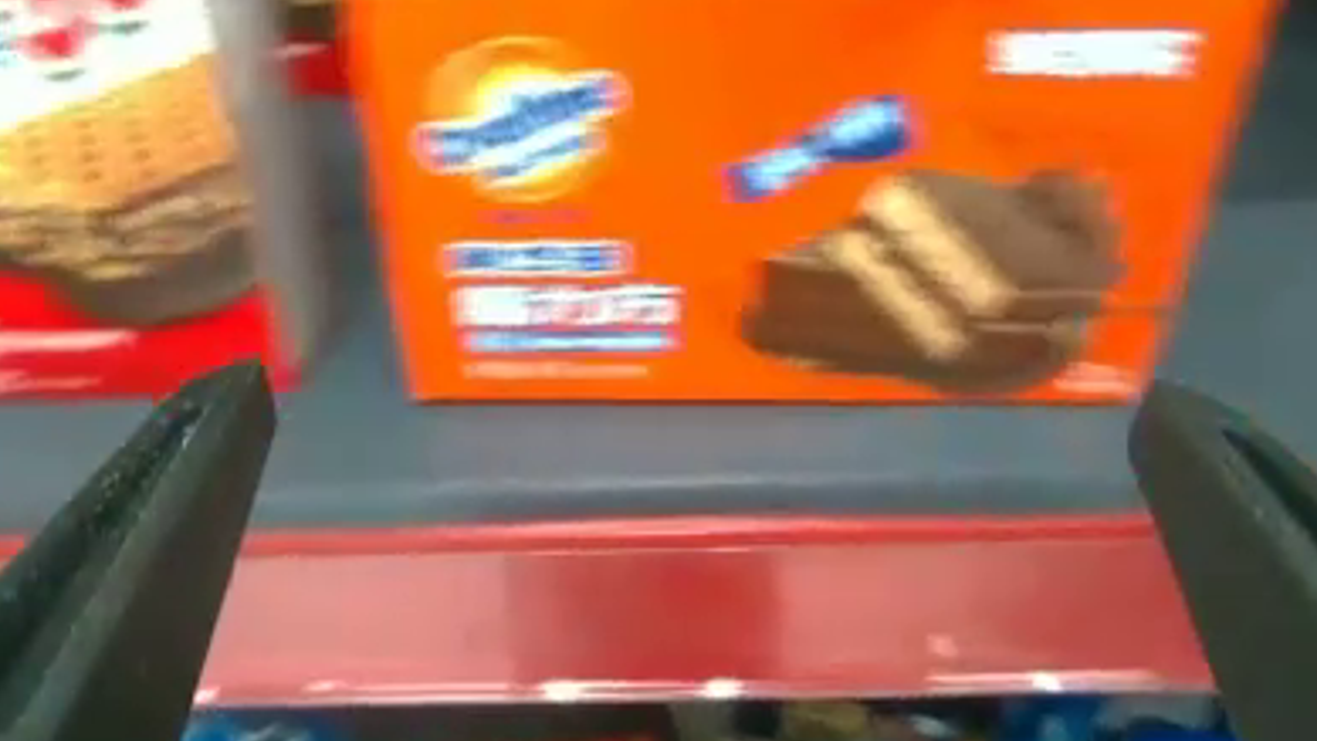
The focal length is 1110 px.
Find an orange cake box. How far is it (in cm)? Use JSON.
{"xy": [797, 160], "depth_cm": 23.2}
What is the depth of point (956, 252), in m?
0.242
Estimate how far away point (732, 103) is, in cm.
22.6
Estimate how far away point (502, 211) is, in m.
0.247
